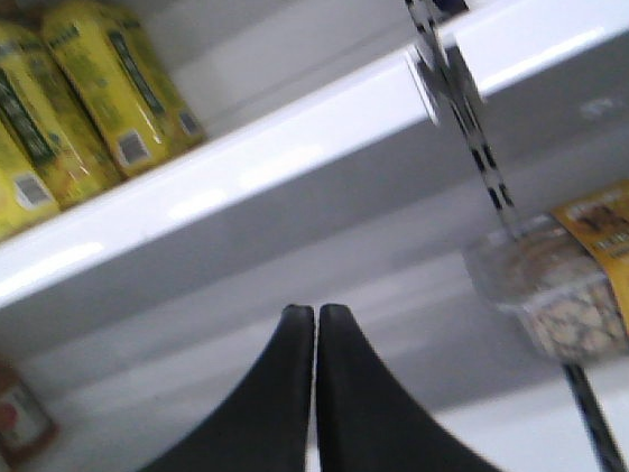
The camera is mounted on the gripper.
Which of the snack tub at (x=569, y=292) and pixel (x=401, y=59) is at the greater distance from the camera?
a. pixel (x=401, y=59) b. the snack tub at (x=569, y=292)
b. the snack tub at (x=569, y=292)
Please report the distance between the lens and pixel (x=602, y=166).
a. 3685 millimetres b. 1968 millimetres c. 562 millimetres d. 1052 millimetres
c. 562 millimetres
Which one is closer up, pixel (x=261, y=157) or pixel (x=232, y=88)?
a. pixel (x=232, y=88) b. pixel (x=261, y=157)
b. pixel (x=261, y=157)
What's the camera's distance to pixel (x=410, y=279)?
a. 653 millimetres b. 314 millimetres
a. 653 millimetres
